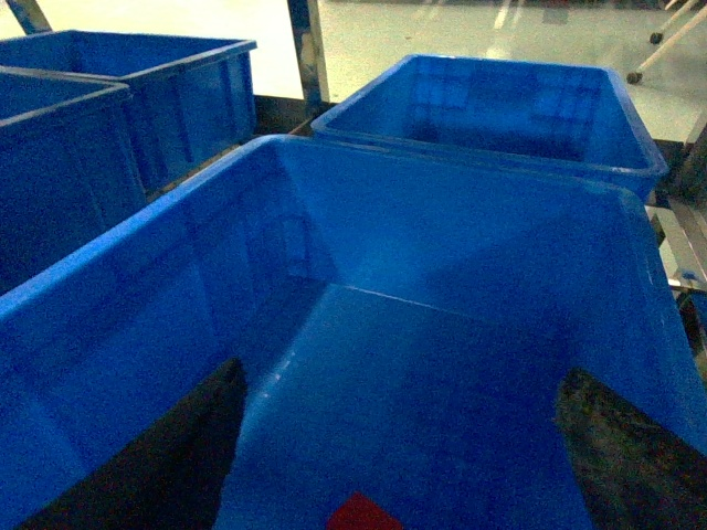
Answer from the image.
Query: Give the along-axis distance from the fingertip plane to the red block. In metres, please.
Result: Roughly 0.101 m
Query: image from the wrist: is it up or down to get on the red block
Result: Down
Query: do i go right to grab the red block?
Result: No
